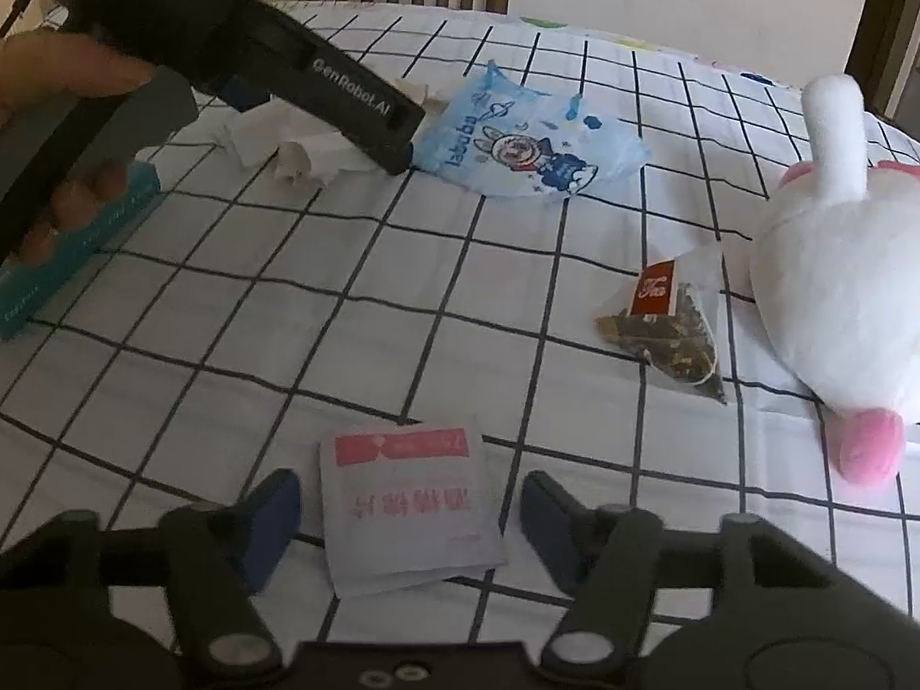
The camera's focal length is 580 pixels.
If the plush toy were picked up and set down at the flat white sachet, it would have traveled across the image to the left.
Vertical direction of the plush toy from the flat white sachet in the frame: up
